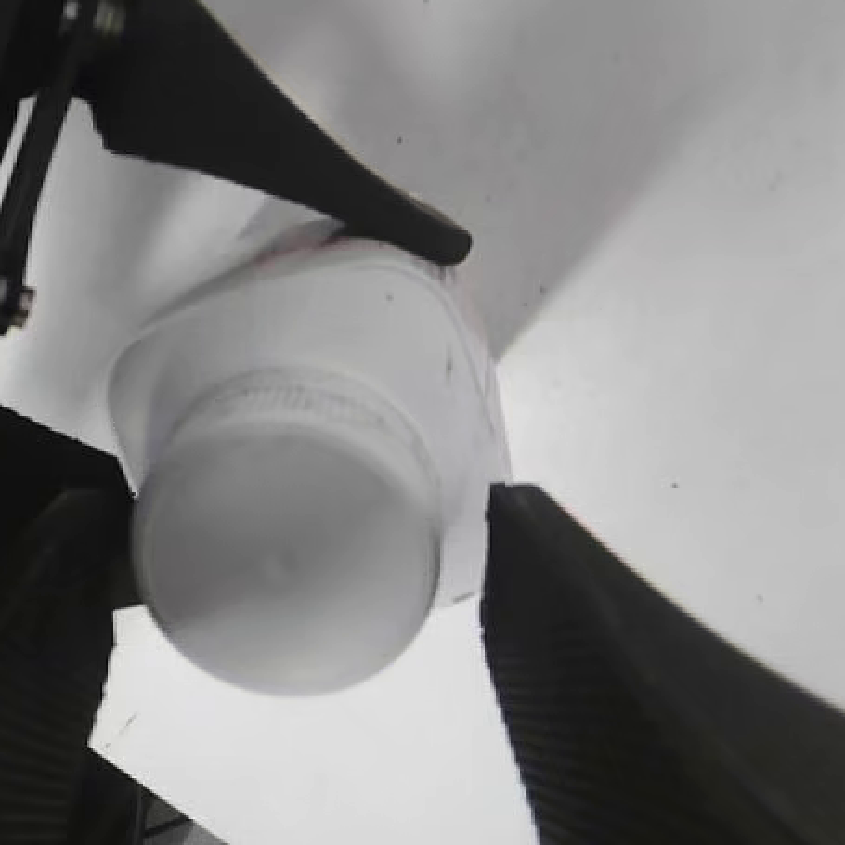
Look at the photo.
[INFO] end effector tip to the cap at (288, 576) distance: 0.9 cm
